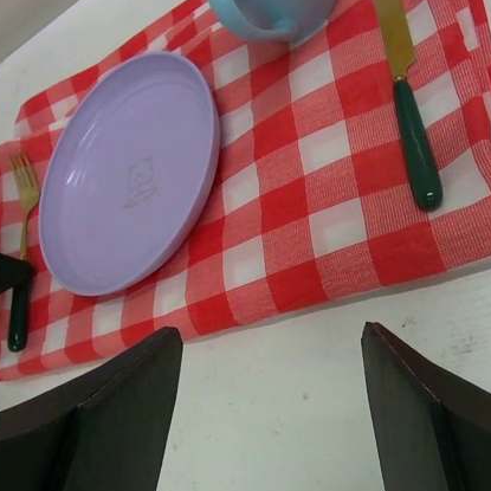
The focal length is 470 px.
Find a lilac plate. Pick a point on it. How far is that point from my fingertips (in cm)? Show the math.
Where the fingertips would meet: at (271, 336), depth ≈ 14.9 cm
Lilac plate: at (134, 162), depth ≈ 38.3 cm
Forward = object depth − fingertip depth = 38.3 − 14.9 = 23.4 cm
Right of the fingertips ≈ -12.0 cm
Down from the fingertips ≈ -11.2 cm
Straight-line distance = √(forward² + right² + down²) = √(23.4² + (-12.0)² + (-11.2)²) = 28.6 cm
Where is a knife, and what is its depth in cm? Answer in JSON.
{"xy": [425, 183], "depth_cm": 23.0}
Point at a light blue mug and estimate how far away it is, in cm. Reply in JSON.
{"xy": [259, 14], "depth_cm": 28.4}
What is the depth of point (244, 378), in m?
0.293
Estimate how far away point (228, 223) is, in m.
0.306
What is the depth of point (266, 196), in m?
0.293
